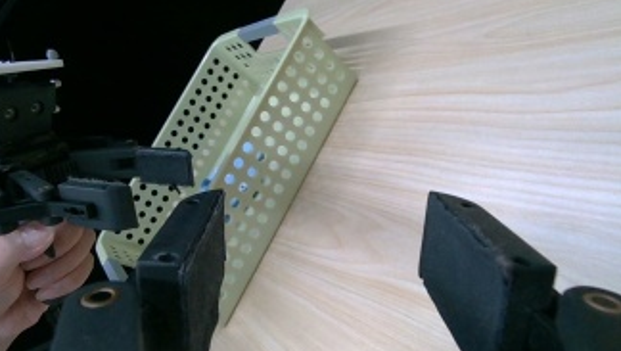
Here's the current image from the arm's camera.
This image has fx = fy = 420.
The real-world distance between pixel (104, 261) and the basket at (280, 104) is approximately 9.9 in.
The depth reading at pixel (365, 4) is 18.5 in.
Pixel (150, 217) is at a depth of 19.8 in.
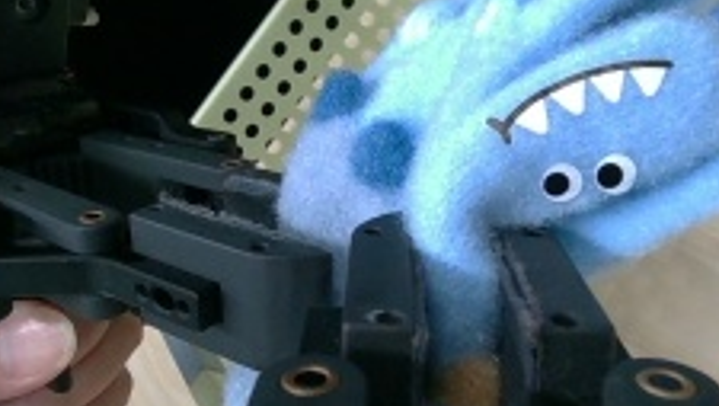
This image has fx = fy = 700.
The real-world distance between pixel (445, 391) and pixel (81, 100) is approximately 5.9 in.
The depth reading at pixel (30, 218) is 5.3 in.
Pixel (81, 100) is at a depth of 7.7 in.
